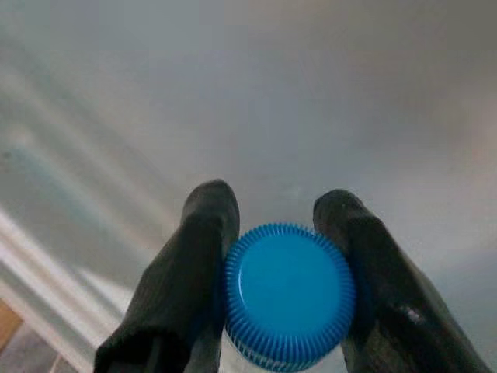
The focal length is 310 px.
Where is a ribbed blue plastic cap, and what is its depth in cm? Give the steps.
Position in the image: (290, 294)
Opposite edges: (227, 298), (355, 298)
Span in pixels = 355 − 227 = 128 px
Real span ≈ 2.7 cm
Depth = focal length × real span / span in pixels = 310 × 2.7 / 128 = 6.5 cm
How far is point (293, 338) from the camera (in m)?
0.06
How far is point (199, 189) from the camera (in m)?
0.09
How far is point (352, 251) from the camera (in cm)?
6.9
